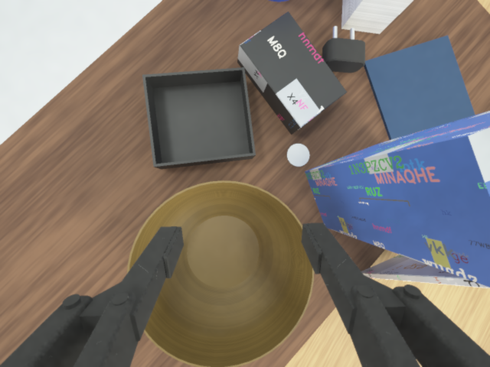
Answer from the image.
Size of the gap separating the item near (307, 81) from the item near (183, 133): 0.7 centimetres
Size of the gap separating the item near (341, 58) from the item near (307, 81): 1.1 centimetres
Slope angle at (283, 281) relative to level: 58°
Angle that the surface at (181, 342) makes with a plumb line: 6°
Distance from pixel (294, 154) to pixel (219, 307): 16.7 centimetres
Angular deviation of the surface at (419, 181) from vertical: 0°
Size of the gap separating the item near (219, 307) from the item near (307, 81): 7.4 centimetres
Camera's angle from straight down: 6°
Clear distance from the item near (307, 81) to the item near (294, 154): 1.0 centimetres
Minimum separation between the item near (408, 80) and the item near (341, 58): 0.9 centimetres
